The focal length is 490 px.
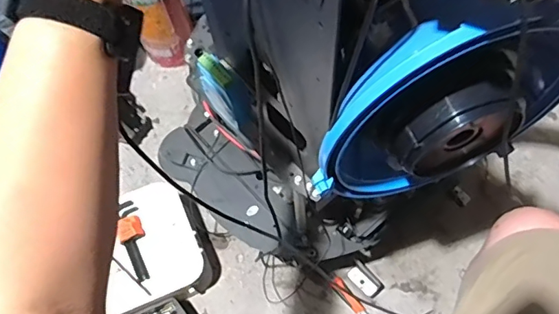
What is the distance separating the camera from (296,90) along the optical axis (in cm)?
55.9

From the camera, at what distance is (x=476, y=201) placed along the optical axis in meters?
1.096

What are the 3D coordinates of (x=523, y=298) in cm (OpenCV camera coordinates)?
(30.3, 17.5, 57.4)

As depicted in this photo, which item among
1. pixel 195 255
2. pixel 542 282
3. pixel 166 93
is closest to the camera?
pixel 542 282

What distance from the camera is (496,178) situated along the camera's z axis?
115.0 centimetres

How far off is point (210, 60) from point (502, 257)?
0.454 m

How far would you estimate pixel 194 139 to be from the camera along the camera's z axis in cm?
105.5

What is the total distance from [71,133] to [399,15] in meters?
0.329

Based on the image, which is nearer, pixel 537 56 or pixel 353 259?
pixel 537 56

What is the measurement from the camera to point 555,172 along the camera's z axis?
1.158 meters

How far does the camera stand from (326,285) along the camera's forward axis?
107.5 centimetres

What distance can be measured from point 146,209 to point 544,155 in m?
0.949

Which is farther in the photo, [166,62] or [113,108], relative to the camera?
[166,62]

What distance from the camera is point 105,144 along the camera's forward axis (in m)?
0.346

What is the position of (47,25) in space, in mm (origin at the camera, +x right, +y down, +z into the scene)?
(-147, -83, 337)

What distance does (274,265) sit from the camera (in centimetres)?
110.1

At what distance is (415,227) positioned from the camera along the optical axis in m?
1.124

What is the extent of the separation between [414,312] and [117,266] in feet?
2.096

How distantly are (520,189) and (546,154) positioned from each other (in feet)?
0.397

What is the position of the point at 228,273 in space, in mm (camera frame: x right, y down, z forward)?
(-114, 266, 1103)

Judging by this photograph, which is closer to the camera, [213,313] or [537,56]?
[537,56]

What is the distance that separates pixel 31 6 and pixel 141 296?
74.8 cm

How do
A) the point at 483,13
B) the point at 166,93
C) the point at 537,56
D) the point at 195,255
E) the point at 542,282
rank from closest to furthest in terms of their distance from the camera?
1. the point at 483,13
2. the point at 537,56
3. the point at 542,282
4. the point at 195,255
5. the point at 166,93
